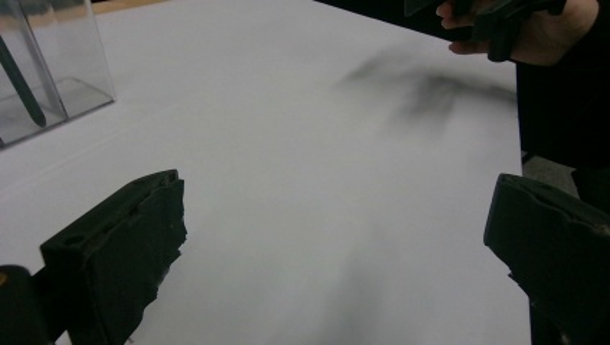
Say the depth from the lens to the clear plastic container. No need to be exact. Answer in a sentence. The range from the camera to the clear plastic container is 20 centimetres.
